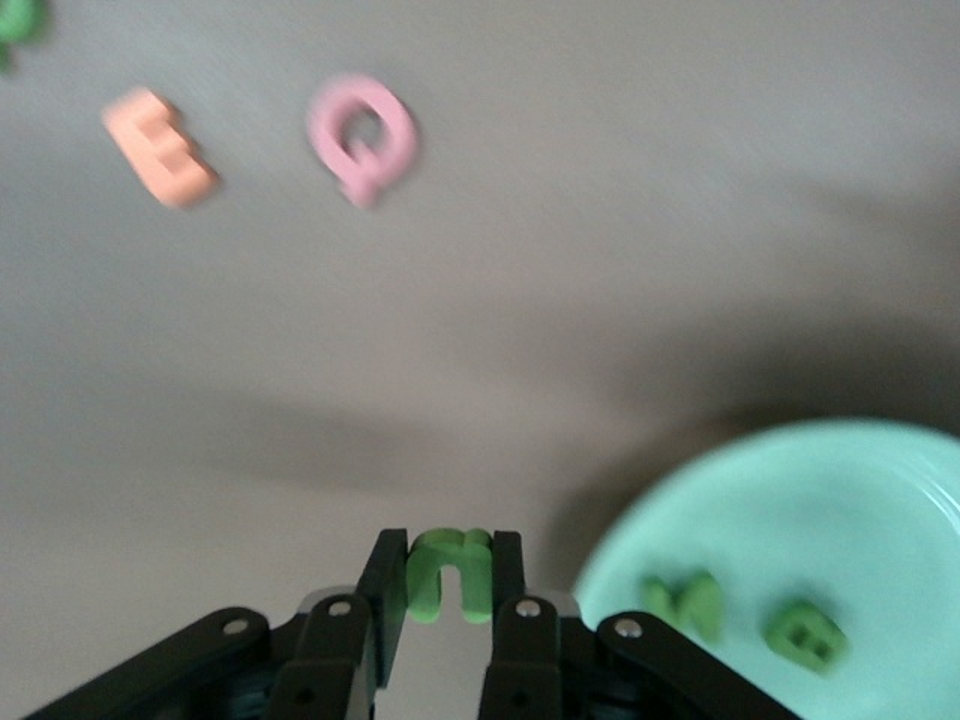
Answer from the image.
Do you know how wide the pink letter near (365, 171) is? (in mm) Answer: around 32 mm
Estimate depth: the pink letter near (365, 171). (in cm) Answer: around 19.7 cm
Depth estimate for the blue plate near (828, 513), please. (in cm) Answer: around 23.2 cm
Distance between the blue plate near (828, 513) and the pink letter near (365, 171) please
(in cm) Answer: around 22.1 cm
